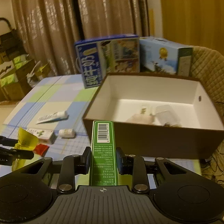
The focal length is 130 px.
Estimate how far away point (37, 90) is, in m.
0.703
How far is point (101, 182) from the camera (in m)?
0.098
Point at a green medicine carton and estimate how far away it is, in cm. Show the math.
Location: (103, 151)
Edge pixels: (91, 153), (115, 153)
Apparent size = 115 − 91 = 24 px
True size ≈ 2.3 cm
Distance = focal length × true size / apparent size = 130 × 2.3 / 24 = 12.5 cm
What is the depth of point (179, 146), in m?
0.254
